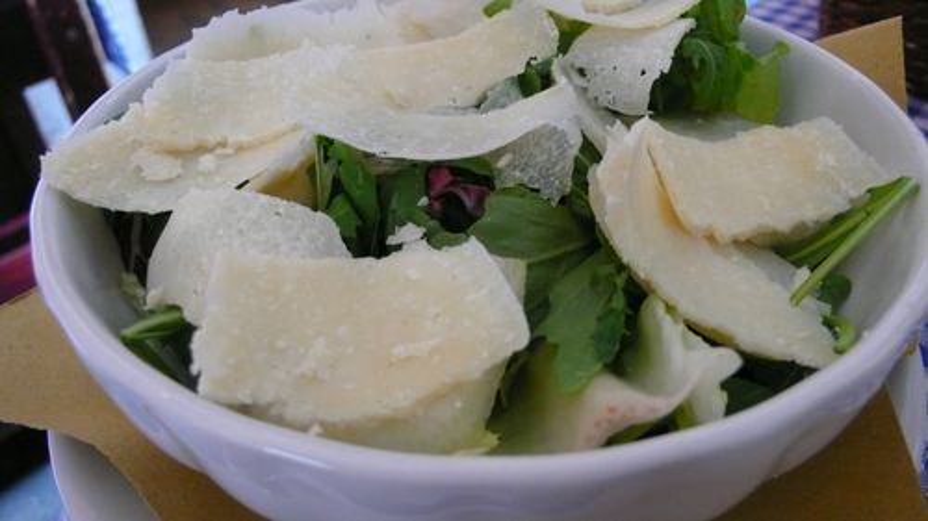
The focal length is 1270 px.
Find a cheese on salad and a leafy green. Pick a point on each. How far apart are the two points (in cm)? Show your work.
Cheese on salad: pixel (351, 332), depth: about 23.0 cm
Leafy green: pixel (585, 319), depth: about 24.2 cm
Gap across the image: about 4.3 cm
Depth gap = 24.2 - 23.0 = 1.2 cm
Straight-line distance = sqrt(gap across the image^2 + depth gap^2) = sqrt(4.3^2 + 1.2^2) = 4.5 cm
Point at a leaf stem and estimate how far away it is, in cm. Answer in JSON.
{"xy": [858, 234], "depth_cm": 26.4}
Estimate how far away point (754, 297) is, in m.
0.248
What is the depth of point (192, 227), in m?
0.253
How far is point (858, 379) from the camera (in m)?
0.220
